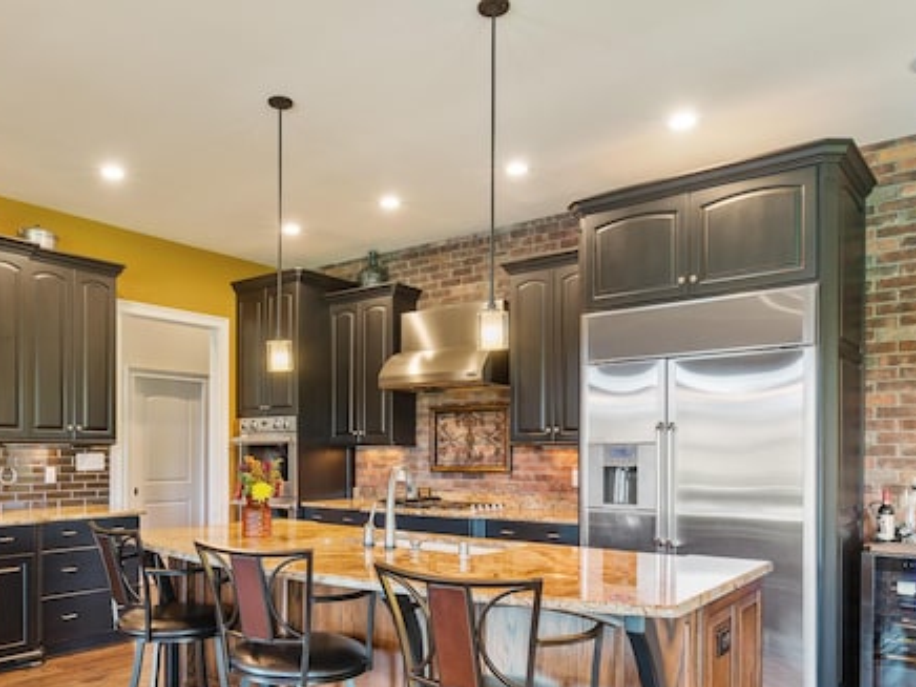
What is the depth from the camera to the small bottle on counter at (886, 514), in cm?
375.0
